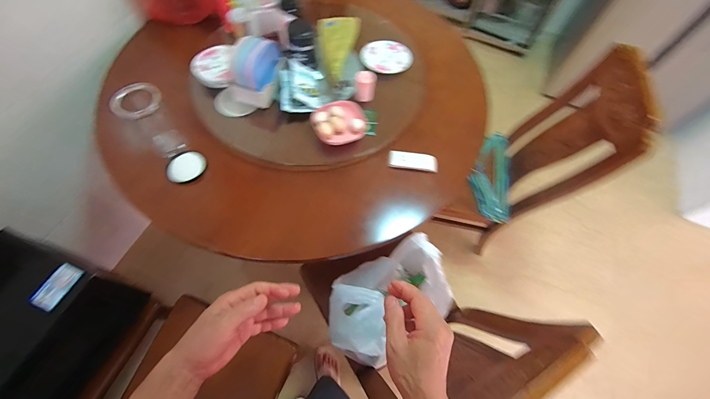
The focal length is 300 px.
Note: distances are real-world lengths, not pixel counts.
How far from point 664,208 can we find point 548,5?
1386 mm

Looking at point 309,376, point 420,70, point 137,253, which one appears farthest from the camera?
point 137,253

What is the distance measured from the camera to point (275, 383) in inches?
36.07

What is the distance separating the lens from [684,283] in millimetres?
1496

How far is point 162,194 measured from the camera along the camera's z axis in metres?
0.86

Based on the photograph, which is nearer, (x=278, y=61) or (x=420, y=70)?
(x=278, y=61)

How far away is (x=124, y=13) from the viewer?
1046 mm

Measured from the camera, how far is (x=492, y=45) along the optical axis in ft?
7.70

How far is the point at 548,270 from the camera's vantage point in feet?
5.43

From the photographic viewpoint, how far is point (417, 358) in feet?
1.08

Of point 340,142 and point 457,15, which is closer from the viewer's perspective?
point 340,142

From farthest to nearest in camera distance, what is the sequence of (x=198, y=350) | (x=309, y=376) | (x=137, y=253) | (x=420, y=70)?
(x=137, y=253)
(x=309, y=376)
(x=420, y=70)
(x=198, y=350)

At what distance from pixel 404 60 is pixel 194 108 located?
694 mm

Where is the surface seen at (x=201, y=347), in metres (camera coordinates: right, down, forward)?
(-0.178, 0.172, 0.354)

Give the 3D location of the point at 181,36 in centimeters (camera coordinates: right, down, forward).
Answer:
(-64.5, -60.6, 113.0)

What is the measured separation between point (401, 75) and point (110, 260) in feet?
5.42

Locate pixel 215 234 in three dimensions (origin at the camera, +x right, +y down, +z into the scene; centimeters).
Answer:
(-40.1, 10.1, 87.2)

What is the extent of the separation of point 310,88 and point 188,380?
78.4 cm

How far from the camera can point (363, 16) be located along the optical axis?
1174 mm

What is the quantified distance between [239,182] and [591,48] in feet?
6.26

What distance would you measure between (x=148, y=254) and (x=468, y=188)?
151.2 centimetres

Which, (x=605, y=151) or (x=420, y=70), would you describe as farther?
(x=420, y=70)

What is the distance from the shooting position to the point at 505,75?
2336 millimetres
